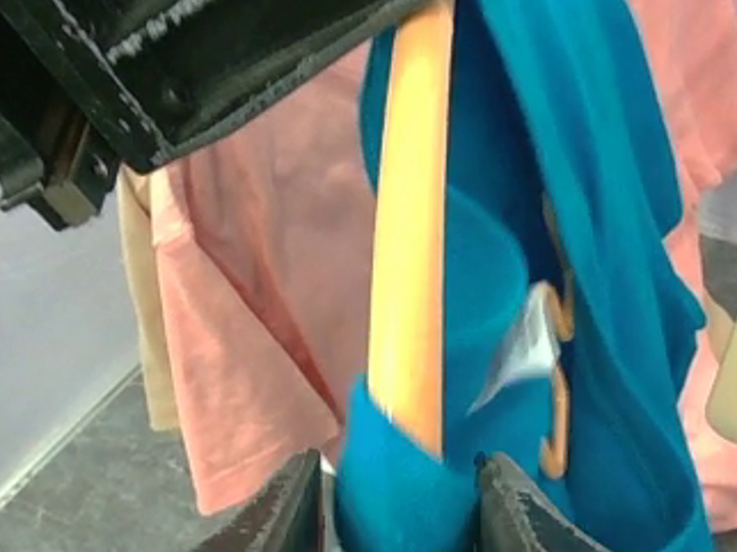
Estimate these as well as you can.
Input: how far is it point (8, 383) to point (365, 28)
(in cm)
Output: 85.6
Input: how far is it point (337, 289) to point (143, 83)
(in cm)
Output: 36.0
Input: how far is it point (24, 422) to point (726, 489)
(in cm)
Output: 71.2
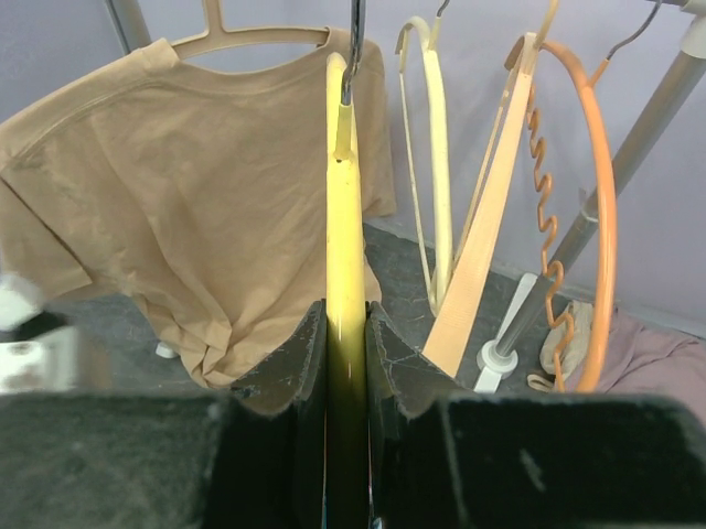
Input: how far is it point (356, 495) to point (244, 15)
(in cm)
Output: 73.6
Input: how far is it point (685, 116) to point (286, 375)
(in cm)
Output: 61.4
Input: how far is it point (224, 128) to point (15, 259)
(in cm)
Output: 24.0
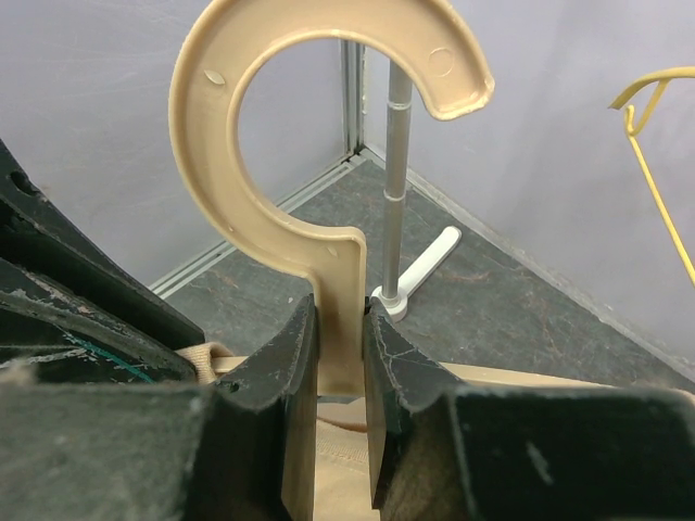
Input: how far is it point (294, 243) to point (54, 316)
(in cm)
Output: 7.1
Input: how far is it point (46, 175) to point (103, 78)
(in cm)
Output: 14.3
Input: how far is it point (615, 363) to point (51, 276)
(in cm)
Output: 69.7
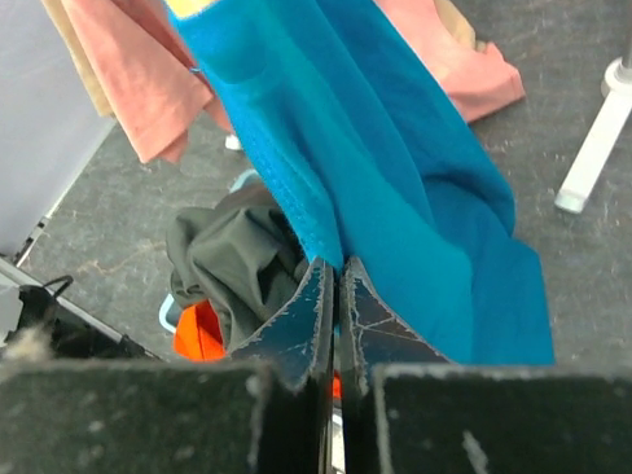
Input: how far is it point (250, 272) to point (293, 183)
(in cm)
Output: 29.1
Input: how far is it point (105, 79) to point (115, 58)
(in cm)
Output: 2.4
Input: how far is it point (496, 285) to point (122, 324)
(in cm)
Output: 48.5
